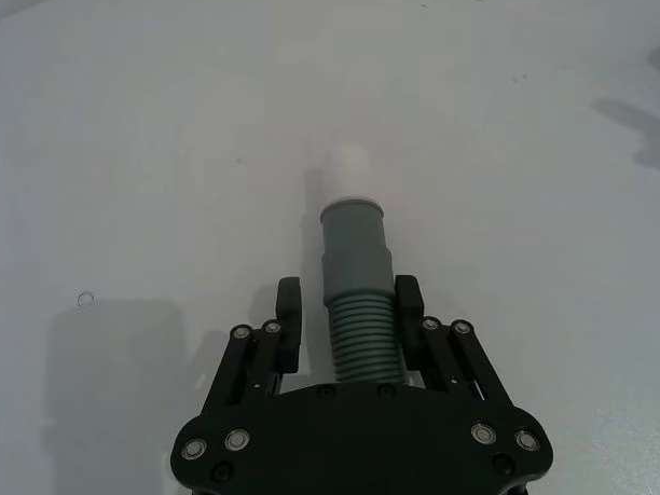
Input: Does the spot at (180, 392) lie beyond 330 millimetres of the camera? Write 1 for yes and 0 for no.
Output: 0
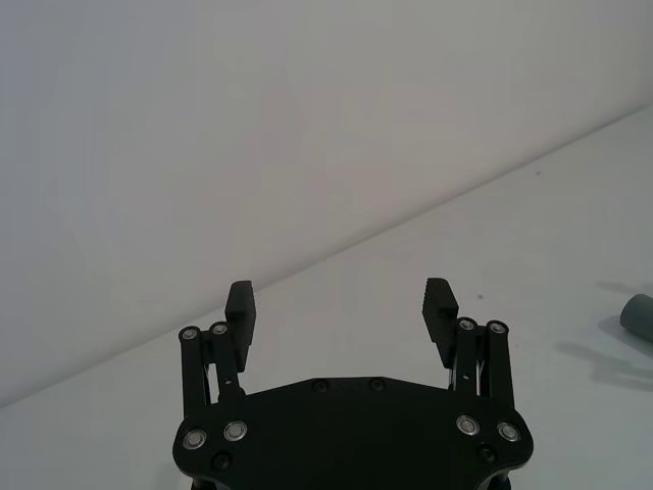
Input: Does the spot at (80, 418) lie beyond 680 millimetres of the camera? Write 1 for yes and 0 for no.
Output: 0
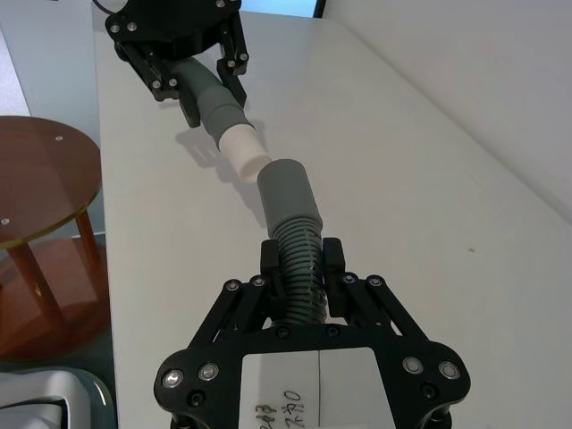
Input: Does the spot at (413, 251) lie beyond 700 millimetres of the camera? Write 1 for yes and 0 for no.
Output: 0
